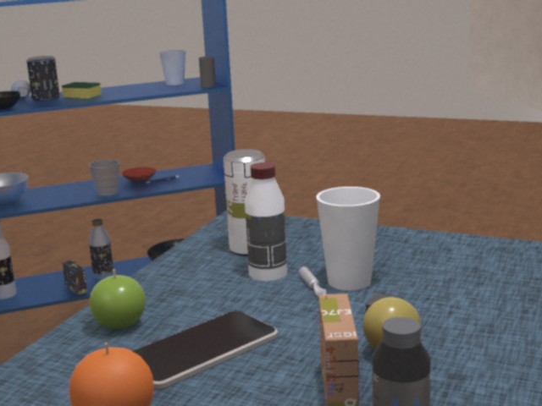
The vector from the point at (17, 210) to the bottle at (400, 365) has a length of 1646mm.
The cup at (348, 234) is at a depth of 918mm.
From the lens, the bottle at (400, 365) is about 640mm away.
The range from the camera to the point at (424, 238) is 1095mm.
